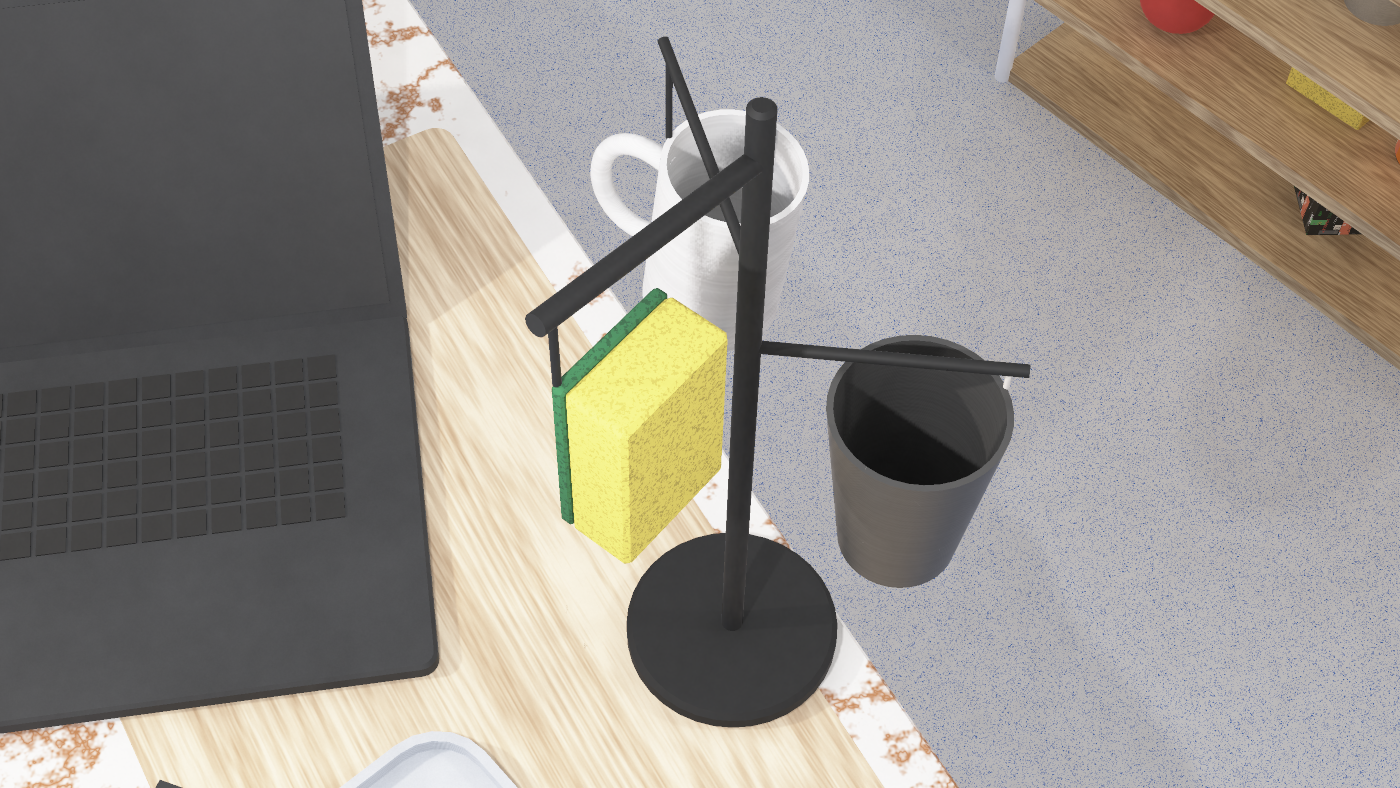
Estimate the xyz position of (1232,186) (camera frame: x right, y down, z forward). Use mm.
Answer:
(579, -226, 2139)

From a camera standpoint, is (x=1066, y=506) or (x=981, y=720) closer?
(x=981, y=720)

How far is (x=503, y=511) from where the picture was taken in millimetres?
1107

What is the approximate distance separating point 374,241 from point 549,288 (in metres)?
0.113

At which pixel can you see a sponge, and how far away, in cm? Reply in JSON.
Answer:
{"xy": [640, 424], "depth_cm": 70.4}

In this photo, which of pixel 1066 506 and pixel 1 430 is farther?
pixel 1066 506

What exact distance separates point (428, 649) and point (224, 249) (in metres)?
0.270

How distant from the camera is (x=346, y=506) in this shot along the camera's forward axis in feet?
3.586

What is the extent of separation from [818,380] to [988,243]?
26.1cm

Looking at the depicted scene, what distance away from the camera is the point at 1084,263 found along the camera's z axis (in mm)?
2099

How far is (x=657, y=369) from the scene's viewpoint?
2.348 ft

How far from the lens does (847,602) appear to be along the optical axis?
1.865m

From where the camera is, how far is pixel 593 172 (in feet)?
3.004

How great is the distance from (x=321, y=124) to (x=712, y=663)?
37.4cm

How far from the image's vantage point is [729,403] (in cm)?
199.1

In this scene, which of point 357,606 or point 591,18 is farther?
point 591,18

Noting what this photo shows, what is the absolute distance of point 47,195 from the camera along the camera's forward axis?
3.624ft

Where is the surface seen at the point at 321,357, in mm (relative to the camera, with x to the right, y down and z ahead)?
(-221, -21, 1148)
